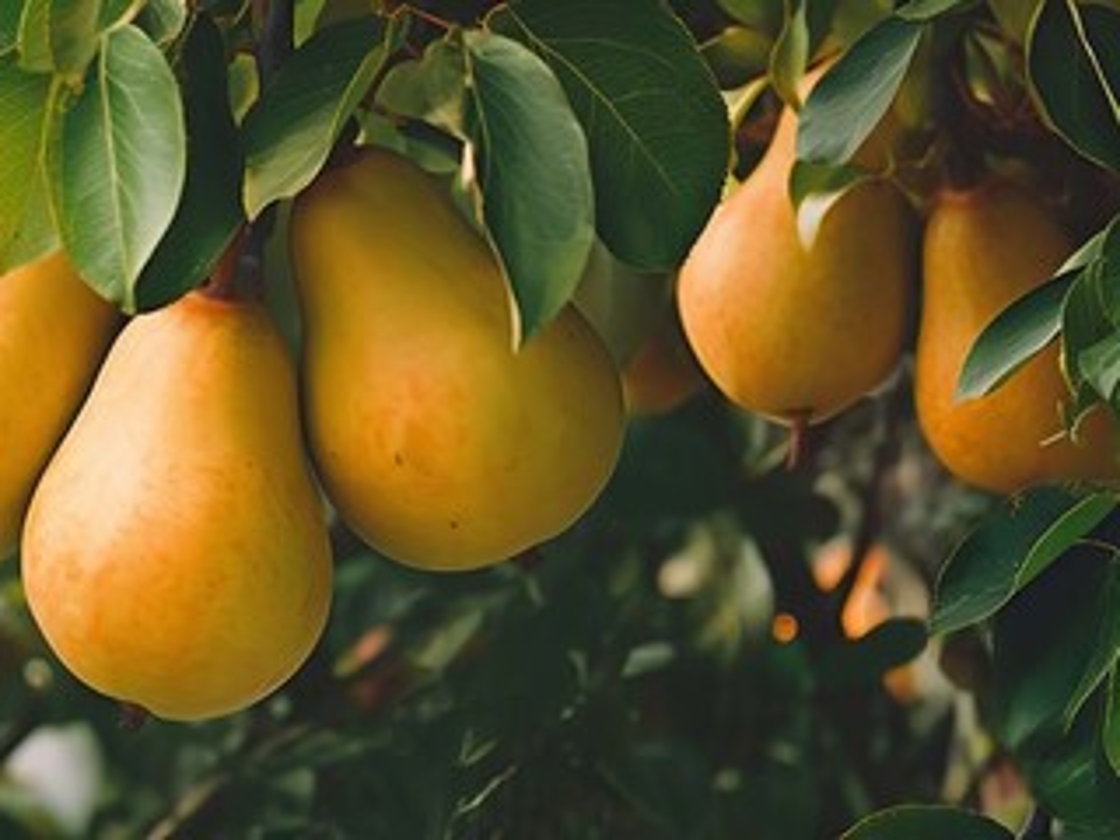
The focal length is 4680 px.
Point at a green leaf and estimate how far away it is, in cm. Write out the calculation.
Position in the image: (526, 176)
Opposite edges: (502, 36), (551, 316)
Size in pixels = √((551 - 502)² + (316 - 36)²) = 284 px
Real size ≈ 6.8 cm
Depth = focal length · real size / size in pixels = 4680 · 6.8 / 284 = 112.1 cm
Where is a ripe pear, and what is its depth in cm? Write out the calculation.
Position in the image: (183, 519)
Opposite edges: (166, 715), (204, 295)
Size in pixels = √((204 - 166)² + (715 - 295)²) = 422 px
Real size ≈ 10.3 cm
Depth = focal length · real size / size in pixels = 4680 · 10.3 / 422 = 114.2 cm
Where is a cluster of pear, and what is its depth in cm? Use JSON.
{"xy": [194, 432], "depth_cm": 114.9}
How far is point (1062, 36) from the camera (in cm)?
119.6
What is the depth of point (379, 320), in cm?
116.4
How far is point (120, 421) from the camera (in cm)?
115.6
